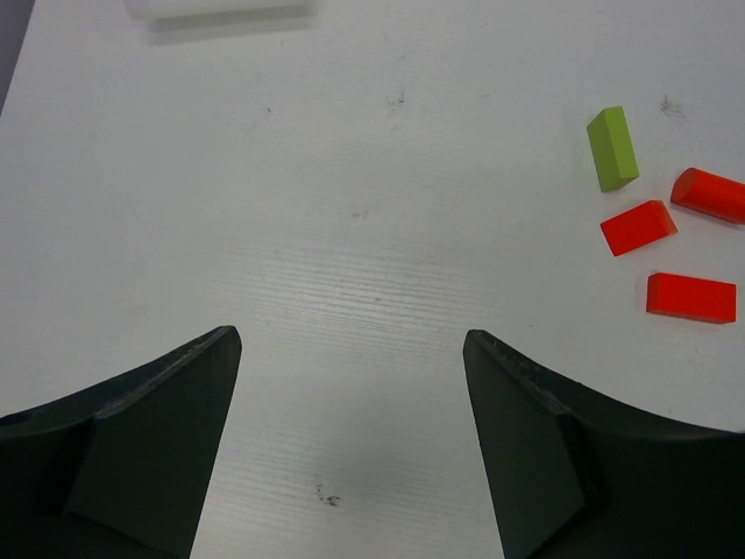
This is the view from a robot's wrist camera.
Suppose the red block at pixel (673, 296) was the goal and the gripper had been traveling to the right as the camera sees it. Has it stopped short or overshot?
Stopped short.
In OpenGL-style texture coordinates with v = 0 at the bottom of the image, which has the smaller v, the red block at pixel (673, 296) or the cylinder at pixel (712, 195)?
The red block.
